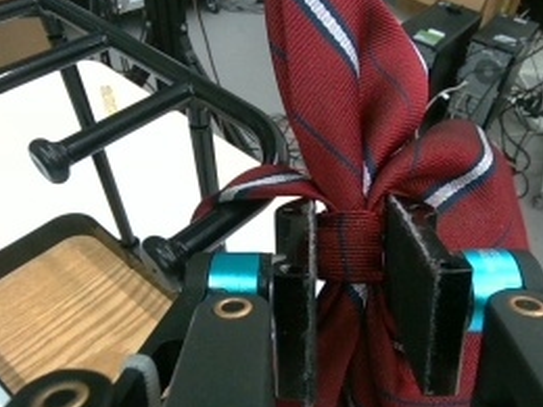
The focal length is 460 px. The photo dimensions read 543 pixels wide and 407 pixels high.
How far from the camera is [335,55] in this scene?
0.09 meters

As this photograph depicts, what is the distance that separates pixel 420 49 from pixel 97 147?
4.353 ft

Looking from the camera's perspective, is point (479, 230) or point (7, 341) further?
point (7, 341)

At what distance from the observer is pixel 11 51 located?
172.4cm

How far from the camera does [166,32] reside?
4.208 ft

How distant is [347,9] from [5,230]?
33.7 centimetres

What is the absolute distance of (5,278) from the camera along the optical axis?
30.4 cm

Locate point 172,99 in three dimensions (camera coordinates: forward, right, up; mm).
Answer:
(140, -29, 31)

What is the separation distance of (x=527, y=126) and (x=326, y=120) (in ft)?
6.04

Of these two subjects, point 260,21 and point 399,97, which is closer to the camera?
point 399,97

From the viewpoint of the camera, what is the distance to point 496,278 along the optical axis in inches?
2.70

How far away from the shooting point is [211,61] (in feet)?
5.87

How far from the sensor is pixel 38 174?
0.39 m

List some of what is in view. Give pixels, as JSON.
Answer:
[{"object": "red striped bow tie", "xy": [343, 84]}]

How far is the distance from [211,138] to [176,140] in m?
0.28

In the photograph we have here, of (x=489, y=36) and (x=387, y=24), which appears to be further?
(x=489, y=36)

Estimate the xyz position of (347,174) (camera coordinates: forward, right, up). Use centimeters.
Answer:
(8.9, 1.5, 0.6)

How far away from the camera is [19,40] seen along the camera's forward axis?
68.16 inches
